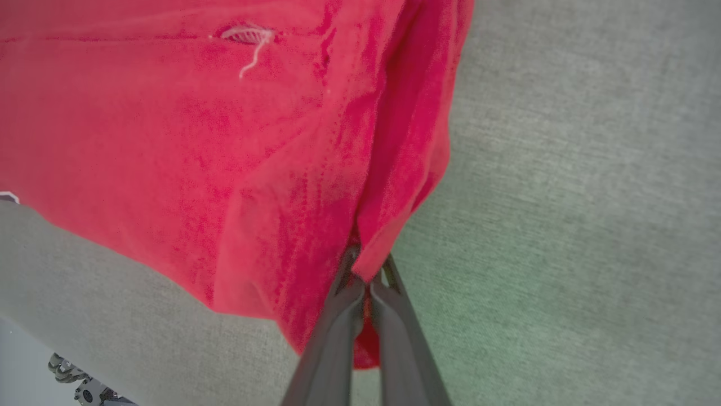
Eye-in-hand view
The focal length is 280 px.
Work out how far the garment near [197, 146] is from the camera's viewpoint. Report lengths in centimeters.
11.9 centimeters
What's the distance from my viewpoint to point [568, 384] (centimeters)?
10.6 centimeters
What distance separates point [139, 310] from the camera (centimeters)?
15.1 centimeters
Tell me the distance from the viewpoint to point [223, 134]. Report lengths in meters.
0.115 meters
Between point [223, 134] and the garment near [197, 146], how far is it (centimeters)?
1.4 centimeters
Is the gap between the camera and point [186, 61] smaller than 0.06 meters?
no
